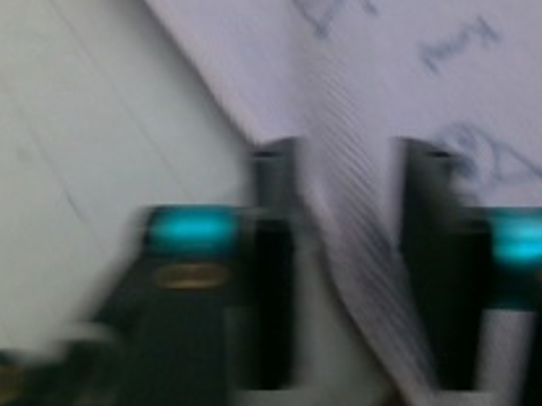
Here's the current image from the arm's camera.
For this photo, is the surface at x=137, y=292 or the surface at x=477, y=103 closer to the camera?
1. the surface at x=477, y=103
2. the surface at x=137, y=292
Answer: 2. the surface at x=137, y=292
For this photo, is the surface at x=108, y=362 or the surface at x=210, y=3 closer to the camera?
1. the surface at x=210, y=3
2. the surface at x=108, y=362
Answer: 2. the surface at x=108, y=362
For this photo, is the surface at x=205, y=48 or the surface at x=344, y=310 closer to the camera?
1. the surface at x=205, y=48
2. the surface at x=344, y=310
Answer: 2. the surface at x=344, y=310
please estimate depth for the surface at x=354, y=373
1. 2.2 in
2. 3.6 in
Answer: 2. 3.6 in
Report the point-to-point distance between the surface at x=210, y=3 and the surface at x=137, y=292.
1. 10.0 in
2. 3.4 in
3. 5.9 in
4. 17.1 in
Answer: 2. 3.4 in
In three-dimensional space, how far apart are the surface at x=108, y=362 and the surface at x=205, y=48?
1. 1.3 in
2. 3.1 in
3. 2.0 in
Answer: 2. 3.1 in
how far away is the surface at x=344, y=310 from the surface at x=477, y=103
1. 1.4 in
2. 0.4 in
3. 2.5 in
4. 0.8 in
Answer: 3. 2.5 in
